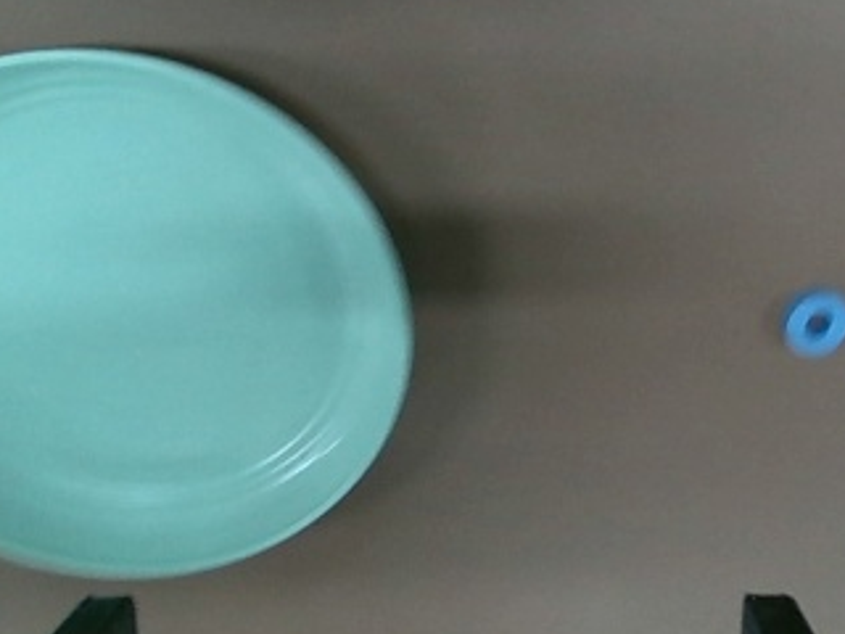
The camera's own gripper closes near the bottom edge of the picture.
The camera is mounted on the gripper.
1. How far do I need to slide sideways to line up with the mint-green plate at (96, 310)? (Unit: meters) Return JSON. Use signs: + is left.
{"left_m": 0.136}
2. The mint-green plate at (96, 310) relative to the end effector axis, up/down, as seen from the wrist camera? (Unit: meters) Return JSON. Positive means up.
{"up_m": 0.017}
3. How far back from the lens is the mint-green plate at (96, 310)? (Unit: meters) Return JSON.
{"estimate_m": 0.362}
